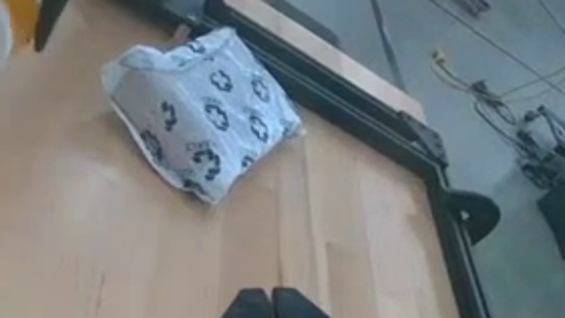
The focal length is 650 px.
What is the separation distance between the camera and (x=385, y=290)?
53.3cm

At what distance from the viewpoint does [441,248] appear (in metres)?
0.647

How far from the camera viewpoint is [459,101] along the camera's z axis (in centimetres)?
421.3

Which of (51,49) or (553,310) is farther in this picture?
(553,310)

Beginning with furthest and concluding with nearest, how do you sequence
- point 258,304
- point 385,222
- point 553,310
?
point 553,310
point 385,222
point 258,304

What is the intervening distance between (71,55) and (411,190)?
375 millimetres

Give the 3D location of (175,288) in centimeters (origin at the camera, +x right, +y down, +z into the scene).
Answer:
(-6.5, 7.9, 39.0)

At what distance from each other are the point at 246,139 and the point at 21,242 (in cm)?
20.0

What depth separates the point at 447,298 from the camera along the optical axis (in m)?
0.586

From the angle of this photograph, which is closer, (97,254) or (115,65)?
(97,254)

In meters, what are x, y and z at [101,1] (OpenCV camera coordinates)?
(-0.162, -0.140, 0.581)

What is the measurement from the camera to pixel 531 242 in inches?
131.34

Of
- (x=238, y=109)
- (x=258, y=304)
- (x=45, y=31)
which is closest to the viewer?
(x=258, y=304)

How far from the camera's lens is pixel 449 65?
464.5 cm

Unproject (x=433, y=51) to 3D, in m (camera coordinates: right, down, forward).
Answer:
(0.988, -0.706, 4.635)

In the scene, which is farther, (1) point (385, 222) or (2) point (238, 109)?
(1) point (385, 222)

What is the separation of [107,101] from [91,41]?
0.238ft

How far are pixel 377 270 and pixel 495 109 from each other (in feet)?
13.909

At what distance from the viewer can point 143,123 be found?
0.459 metres

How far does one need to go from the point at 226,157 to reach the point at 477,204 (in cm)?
33.1

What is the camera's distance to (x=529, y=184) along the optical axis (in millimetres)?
3910

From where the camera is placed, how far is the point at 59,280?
1.111ft

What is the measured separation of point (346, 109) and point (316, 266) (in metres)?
0.239
